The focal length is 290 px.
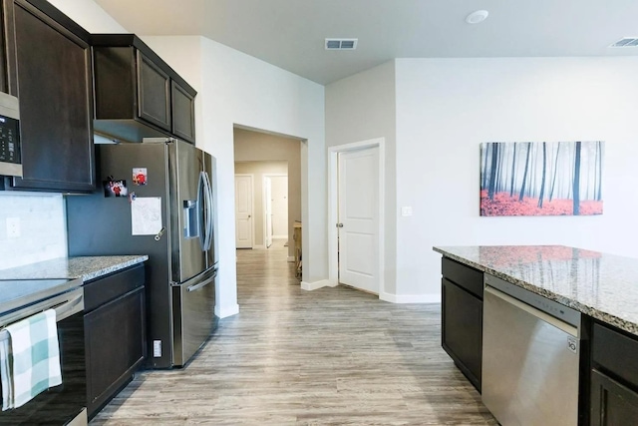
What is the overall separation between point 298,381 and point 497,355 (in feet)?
4.40

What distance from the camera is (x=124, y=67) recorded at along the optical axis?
2133 mm

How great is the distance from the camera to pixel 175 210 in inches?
87.5

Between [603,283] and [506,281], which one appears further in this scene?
[506,281]

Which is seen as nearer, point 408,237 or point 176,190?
point 176,190

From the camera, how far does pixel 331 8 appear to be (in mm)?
2684

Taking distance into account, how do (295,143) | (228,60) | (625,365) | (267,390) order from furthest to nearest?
(295,143) → (228,60) → (267,390) → (625,365)

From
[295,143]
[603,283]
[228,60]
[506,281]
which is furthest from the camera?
[295,143]

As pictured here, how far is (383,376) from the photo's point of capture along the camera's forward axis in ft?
7.14

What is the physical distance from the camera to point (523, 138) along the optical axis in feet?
12.1

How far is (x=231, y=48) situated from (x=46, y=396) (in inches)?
137

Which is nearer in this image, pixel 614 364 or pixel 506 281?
pixel 614 364

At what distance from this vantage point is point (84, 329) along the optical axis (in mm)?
1625

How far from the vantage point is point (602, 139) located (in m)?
3.68

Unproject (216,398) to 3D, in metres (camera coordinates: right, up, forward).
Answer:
(-0.70, -1.26, 1.96)

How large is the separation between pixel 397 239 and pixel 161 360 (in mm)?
2837

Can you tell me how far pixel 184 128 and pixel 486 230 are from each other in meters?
3.81

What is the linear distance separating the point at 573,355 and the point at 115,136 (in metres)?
3.50

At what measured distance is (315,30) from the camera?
9.96 ft

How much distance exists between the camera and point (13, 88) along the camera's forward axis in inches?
58.6

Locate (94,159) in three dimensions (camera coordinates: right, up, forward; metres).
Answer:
(-1.60, 0.38, 2.05)

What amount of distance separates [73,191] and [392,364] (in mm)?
2637

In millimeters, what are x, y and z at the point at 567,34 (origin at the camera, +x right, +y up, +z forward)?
(2725, 1955, 3156)
